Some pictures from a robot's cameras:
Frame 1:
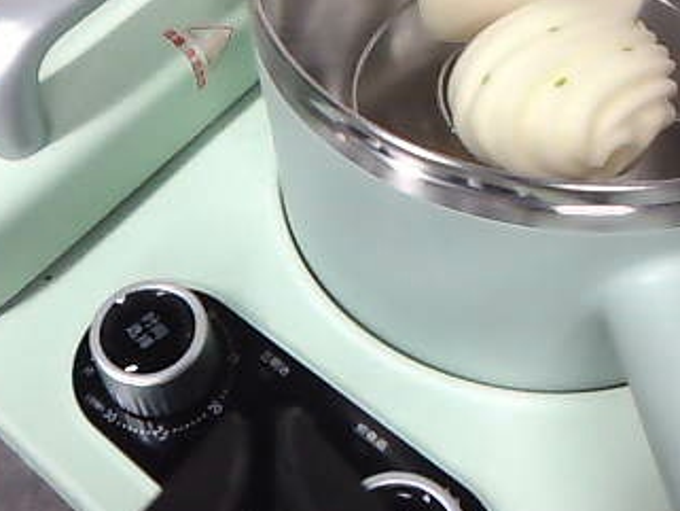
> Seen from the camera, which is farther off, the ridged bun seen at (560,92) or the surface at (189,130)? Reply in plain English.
The surface at (189,130) lies farther out.
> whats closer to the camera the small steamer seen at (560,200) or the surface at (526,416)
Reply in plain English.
The small steamer seen at (560,200) is closest.
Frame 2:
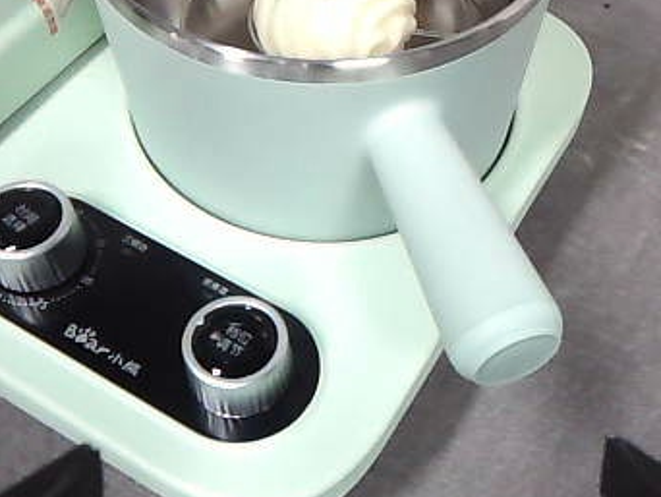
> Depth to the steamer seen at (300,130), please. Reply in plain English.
263 millimetres or so.
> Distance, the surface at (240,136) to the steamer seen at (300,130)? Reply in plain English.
About 21 millimetres apart.
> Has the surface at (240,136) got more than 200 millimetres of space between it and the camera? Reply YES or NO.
YES
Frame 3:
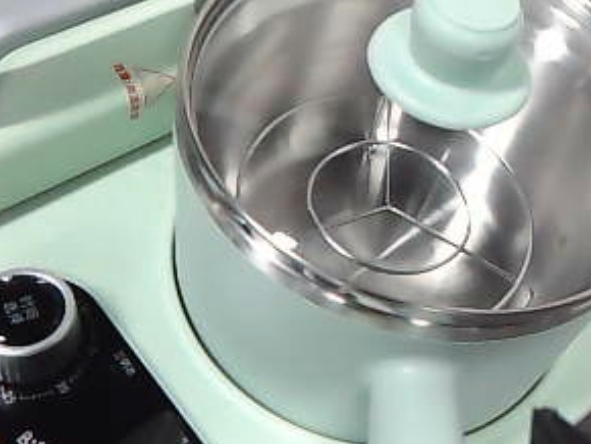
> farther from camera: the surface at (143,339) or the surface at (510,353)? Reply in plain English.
The surface at (143,339).
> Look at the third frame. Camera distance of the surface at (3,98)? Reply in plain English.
Somewhere near 327 millimetres.
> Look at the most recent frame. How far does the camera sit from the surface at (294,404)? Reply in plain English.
Maybe 301 millimetres.
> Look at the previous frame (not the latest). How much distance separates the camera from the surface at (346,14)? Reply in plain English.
About 290 millimetres.
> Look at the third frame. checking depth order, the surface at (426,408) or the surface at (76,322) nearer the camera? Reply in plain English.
The surface at (426,408) is nearer.
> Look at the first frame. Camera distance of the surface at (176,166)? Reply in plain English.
Somewhere near 311 millimetres.
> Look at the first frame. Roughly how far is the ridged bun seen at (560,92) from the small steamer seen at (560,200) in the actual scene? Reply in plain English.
56 millimetres or so.
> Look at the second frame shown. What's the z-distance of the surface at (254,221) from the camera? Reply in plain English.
Maybe 310 millimetres.
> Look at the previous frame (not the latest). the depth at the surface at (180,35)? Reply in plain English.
The depth is 250 millimetres.
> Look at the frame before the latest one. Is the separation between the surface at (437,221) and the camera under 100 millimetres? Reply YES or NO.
NO
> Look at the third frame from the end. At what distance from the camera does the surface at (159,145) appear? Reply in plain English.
Its depth is about 301 millimetres.
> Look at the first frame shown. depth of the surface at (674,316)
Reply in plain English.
The depth is 207 millimetres.
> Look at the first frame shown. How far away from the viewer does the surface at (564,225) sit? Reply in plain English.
About 200 millimetres from the camera.
